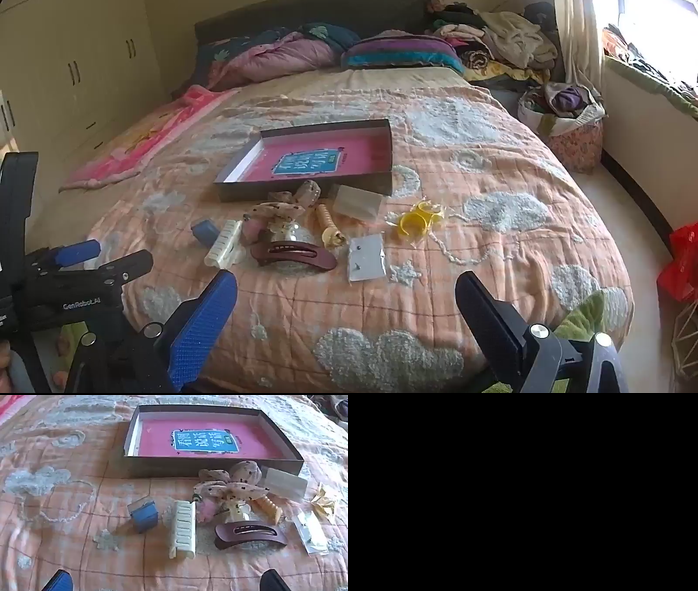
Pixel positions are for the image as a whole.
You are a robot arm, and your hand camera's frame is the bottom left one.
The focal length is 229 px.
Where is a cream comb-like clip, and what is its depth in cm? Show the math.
Location: (183, 529)
Endpoints: (170, 529), (195, 529)
Span in pixels = 195 − 170 = 25 px
True span ≈ 2.8 cm
Distance from the camera = focal length × true span / span in pixels = 229 × 2.8 / 25 = 25.6 cm
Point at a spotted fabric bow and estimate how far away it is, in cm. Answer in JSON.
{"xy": [227, 486], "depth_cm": 29.1}
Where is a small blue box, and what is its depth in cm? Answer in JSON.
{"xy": [143, 515], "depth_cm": 26.1}
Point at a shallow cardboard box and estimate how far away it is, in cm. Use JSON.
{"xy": [213, 466], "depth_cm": 33.9}
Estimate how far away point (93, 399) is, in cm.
60.9
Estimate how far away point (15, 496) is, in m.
0.328
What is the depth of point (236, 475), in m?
0.314
